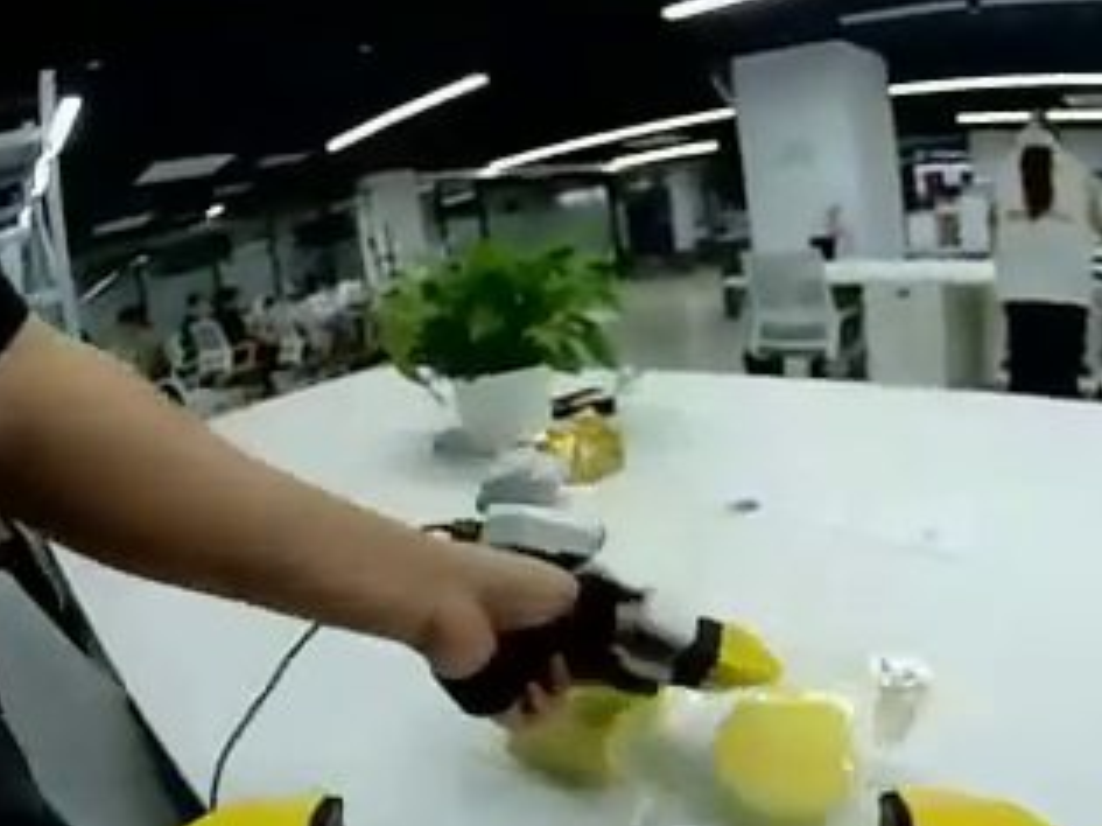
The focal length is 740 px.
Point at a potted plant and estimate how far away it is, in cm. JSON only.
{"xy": [488, 316], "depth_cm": 97.6}
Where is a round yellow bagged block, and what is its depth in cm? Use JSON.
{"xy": [785, 754], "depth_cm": 36.2}
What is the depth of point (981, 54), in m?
4.812
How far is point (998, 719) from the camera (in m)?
0.403
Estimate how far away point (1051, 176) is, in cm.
215.3
